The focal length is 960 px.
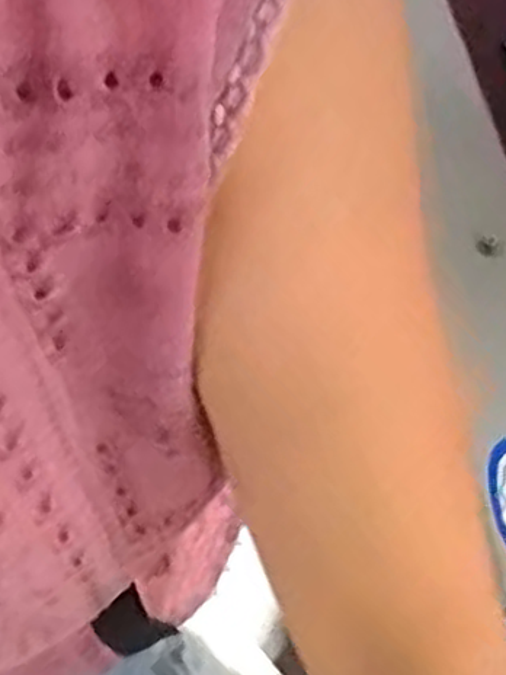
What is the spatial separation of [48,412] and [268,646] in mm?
374

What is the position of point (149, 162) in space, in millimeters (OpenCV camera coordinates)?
(-21, -36, 210)

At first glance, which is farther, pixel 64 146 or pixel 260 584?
pixel 260 584

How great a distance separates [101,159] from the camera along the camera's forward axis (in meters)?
0.214

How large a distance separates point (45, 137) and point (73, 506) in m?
0.127

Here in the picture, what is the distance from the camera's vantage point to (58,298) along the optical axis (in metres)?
0.247

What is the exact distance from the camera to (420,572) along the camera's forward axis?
282mm

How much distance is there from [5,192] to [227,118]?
51mm

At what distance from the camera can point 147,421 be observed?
283mm

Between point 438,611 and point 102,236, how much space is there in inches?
5.87

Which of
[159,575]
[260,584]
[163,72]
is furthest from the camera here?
[260,584]

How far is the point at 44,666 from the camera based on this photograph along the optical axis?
446 mm

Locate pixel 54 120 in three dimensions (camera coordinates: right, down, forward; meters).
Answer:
(-0.040, -0.043, 0.209)

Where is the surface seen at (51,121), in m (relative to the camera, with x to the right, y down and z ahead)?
(-0.040, -0.043, 0.209)

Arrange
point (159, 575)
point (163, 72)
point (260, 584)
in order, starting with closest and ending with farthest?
point (163, 72), point (159, 575), point (260, 584)

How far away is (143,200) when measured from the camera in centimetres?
21.8

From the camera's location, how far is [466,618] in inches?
11.20

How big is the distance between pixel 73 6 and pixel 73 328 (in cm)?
8.5

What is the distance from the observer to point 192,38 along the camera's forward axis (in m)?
0.196

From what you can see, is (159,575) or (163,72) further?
(159,575)

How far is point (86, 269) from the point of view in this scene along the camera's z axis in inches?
9.45

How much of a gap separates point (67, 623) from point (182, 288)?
0.190 m
